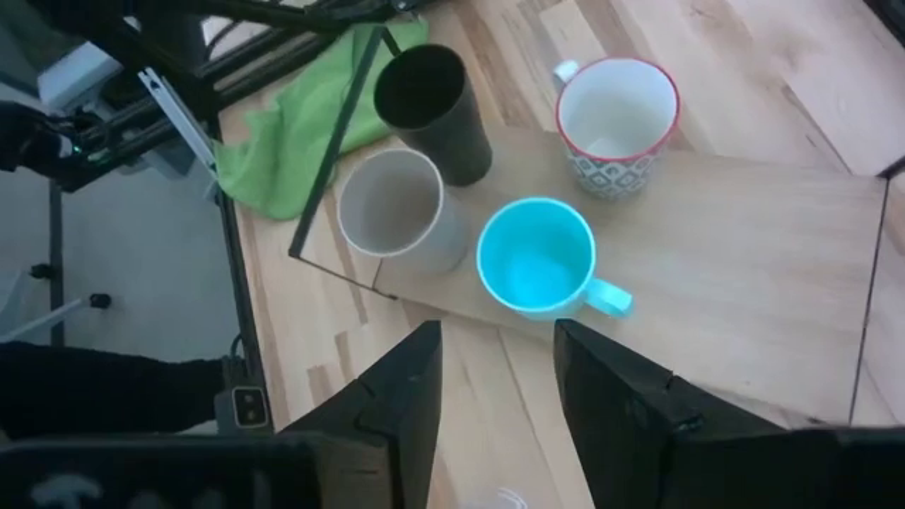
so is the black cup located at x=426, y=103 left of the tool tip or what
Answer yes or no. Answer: yes
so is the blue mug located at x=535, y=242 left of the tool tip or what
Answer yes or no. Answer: no
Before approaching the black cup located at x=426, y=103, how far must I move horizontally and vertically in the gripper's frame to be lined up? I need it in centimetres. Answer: left 3.6 and up 4.1
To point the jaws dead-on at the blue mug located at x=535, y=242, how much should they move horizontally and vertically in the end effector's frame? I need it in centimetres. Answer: right 5.9 and down 7.2
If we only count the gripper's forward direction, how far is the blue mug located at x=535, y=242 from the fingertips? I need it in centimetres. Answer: 28.3
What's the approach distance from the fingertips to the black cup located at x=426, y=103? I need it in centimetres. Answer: 33.0
